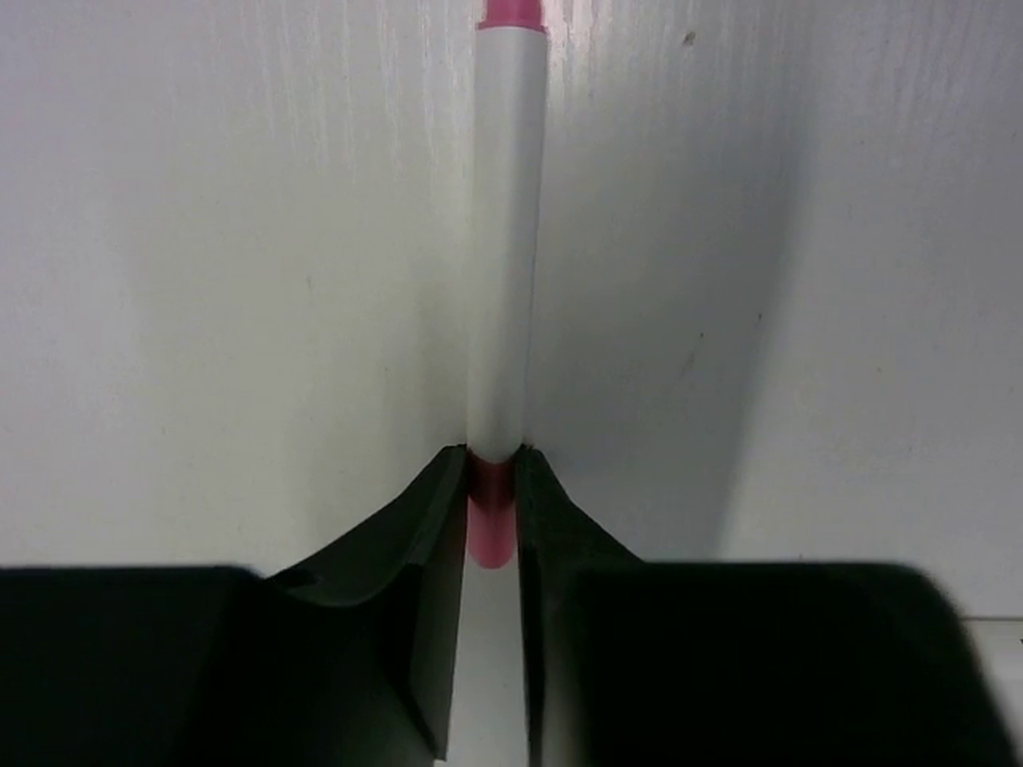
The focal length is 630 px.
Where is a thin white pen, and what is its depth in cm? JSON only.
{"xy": [502, 240], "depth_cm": 12.2}
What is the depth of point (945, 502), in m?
0.14
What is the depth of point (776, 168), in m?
0.12
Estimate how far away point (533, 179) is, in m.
0.12
